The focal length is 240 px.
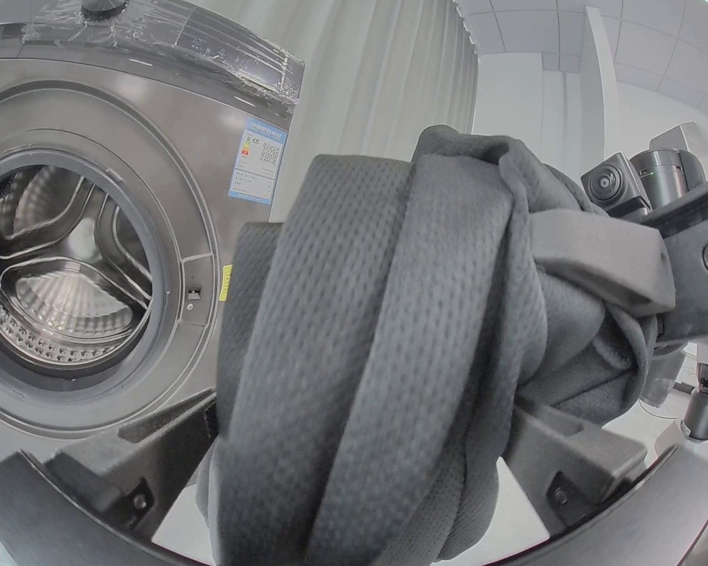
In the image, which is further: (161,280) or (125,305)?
(125,305)

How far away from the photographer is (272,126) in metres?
0.28

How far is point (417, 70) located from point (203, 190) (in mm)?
1537

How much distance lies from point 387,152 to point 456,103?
1177mm

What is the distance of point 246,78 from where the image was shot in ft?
0.71

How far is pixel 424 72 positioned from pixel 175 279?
1.72 metres

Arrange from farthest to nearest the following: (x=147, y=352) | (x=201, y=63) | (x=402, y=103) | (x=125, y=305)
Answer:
(x=402, y=103) > (x=125, y=305) > (x=147, y=352) > (x=201, y=63)

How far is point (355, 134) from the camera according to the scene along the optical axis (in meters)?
0.92

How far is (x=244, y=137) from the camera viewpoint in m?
0.26

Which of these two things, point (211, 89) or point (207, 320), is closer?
point (211, 89)

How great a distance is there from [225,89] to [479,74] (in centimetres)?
307.1

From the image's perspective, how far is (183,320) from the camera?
28.3cm

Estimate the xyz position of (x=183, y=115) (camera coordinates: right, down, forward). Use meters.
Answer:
(-0.193, -0.188, 0.192)

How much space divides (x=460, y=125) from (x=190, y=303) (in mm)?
2369

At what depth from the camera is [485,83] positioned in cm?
186.6

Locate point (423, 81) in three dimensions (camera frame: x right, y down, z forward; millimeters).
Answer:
(456, -1253, 1161)

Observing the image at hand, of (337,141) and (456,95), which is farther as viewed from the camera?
(456,95)

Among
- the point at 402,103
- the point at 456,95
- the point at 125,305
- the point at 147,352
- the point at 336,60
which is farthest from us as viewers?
the point at 456,95

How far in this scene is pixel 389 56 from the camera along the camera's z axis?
88.2cm

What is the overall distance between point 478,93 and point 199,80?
2.94 meters

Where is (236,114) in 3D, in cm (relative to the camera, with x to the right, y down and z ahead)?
(-14.7, -21.0, 23.5)

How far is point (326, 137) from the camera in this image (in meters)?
0.83

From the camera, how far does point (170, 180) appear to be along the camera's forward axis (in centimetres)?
21.5
